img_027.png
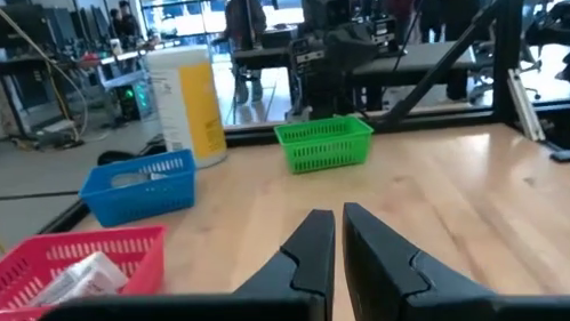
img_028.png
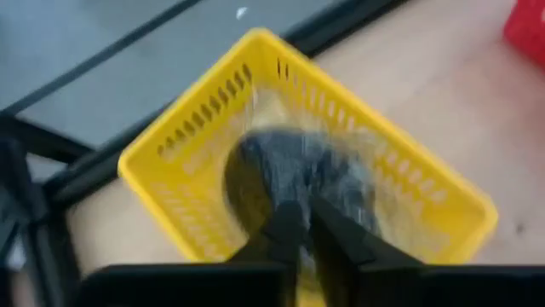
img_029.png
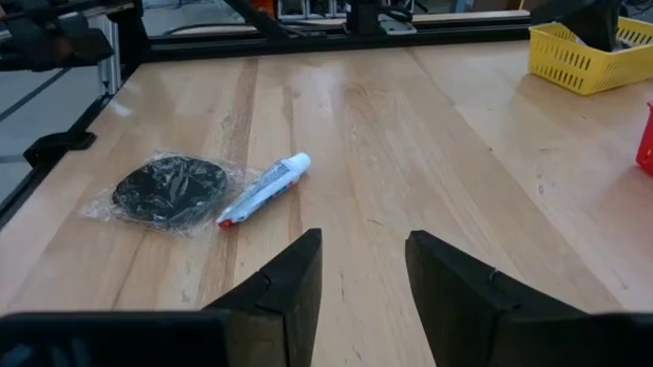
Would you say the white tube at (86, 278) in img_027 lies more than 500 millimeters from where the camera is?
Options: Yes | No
No

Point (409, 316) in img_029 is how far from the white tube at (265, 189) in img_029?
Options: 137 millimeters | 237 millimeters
137 millimeters

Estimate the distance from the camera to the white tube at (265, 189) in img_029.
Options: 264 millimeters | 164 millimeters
264 millimeters

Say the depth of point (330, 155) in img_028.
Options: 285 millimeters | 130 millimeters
130 millimeters

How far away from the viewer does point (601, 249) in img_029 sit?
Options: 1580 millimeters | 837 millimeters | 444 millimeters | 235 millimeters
235 millimeters

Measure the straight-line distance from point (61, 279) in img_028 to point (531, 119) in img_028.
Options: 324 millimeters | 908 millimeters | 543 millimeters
324 millimeters

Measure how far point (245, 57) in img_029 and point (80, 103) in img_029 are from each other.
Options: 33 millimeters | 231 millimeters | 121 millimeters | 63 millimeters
231 millimeters

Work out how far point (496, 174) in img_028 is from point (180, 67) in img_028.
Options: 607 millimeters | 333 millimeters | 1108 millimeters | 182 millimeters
1108 millimeters

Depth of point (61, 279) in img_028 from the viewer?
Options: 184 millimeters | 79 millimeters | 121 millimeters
184 millimeters

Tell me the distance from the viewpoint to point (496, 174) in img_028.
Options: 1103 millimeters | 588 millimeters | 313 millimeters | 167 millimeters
167 millimeters

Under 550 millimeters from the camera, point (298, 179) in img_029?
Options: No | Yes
Yes

